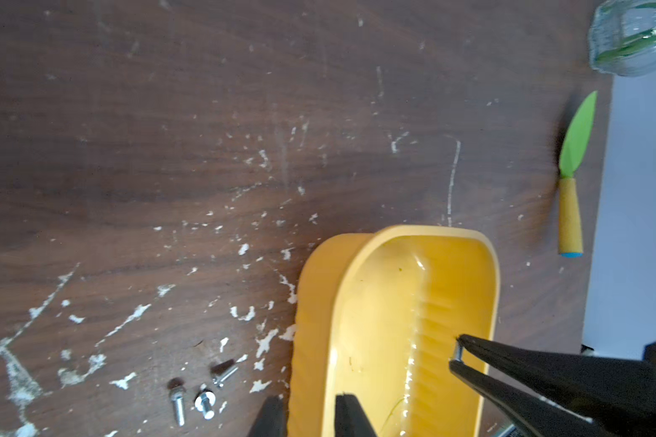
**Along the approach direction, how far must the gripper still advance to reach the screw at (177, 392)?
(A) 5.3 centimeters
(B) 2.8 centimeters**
A

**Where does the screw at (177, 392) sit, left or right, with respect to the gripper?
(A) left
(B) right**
A

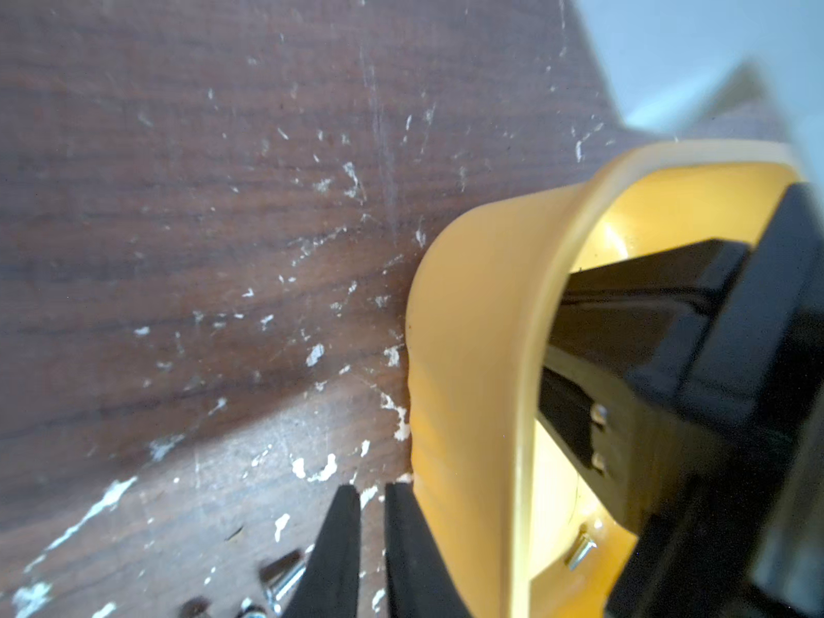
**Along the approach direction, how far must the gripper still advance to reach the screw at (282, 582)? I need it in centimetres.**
0.8 centimeters

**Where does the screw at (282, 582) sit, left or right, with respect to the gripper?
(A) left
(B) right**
A

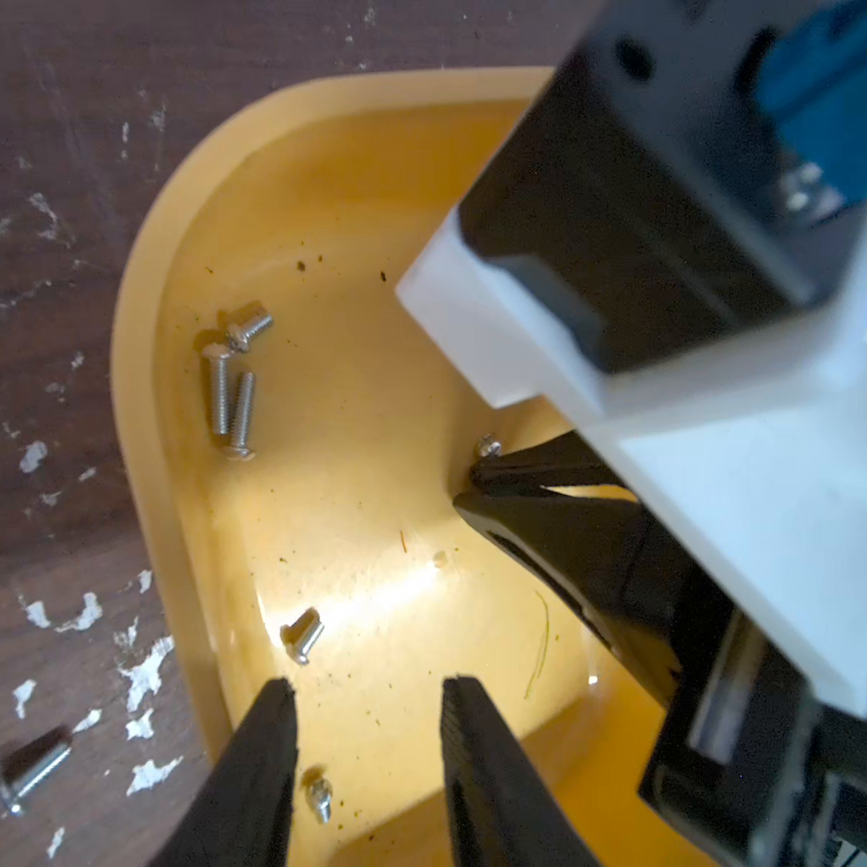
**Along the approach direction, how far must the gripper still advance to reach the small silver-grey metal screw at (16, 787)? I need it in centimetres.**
1.2 centimeters

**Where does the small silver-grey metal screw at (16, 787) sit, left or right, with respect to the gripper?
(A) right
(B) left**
B

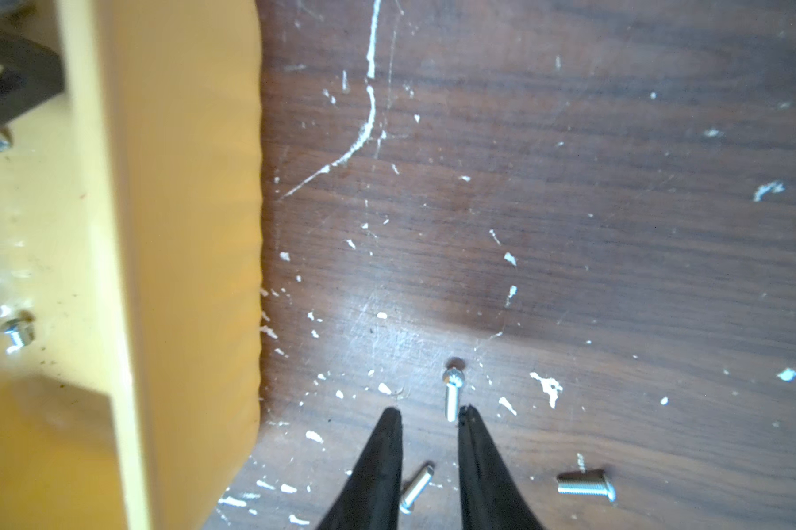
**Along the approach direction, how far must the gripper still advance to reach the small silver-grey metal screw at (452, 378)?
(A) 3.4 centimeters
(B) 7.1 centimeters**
A

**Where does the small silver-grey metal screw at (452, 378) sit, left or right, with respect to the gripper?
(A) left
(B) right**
B

